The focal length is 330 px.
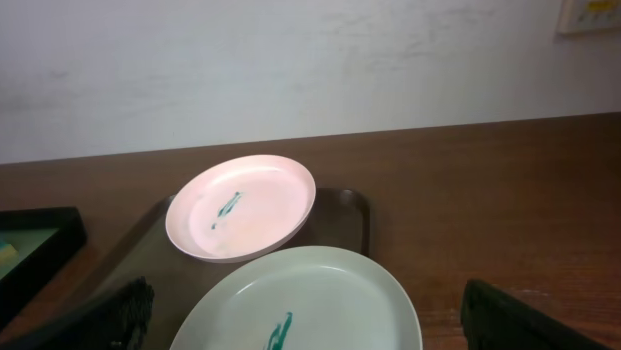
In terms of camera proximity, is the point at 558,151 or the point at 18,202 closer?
the point at 558,151

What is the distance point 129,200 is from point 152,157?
159 millimetres

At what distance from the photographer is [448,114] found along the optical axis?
598 millimetres

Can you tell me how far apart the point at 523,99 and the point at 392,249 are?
16.87 inches

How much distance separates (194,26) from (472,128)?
51.7cm

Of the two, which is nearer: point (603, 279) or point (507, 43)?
point (603, 279)

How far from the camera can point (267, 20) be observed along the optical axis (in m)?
0.534

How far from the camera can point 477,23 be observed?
1.706 ft

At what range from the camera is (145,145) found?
2.182 feet

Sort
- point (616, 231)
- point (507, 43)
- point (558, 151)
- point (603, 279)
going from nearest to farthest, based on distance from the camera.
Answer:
point (603, 279)
point (616, 231)
point (558, 151)
point (507, 43)

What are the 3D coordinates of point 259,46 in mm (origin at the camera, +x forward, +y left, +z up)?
(556, 88, 221)

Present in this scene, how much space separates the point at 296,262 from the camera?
12.13 inches

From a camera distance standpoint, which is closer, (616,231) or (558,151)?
(616,231)

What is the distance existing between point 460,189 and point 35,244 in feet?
1.821

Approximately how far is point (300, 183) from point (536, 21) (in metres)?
0.456

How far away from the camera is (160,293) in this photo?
324 mm

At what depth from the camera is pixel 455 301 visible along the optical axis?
279mm

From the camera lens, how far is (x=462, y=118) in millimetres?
600

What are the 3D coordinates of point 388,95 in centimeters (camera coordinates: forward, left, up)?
(58.7, -14.0, 14.3)

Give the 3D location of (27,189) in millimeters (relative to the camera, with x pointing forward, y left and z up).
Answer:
(577, 517, -27)

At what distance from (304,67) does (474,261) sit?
16.13 inches

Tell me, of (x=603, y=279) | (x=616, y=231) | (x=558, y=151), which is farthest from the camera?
(x=558, y=151)

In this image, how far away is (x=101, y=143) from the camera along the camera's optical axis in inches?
26.30
